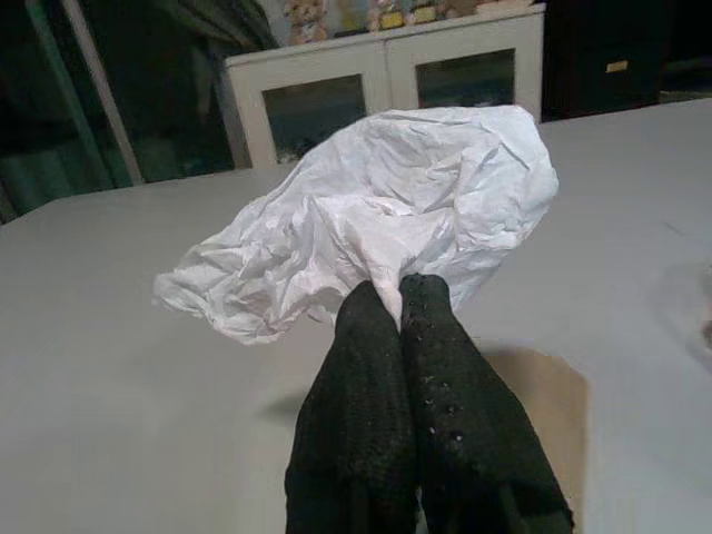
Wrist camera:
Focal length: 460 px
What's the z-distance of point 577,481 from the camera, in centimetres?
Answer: Looks like 16.1 cm.
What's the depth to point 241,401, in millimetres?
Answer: That's 231 mm.
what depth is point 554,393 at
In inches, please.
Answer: The depth is 7.8 in.
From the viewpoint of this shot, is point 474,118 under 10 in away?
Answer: Yes.
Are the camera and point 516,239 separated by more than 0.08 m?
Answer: Yes.
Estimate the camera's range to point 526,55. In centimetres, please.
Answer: Close to 98.3 cm.
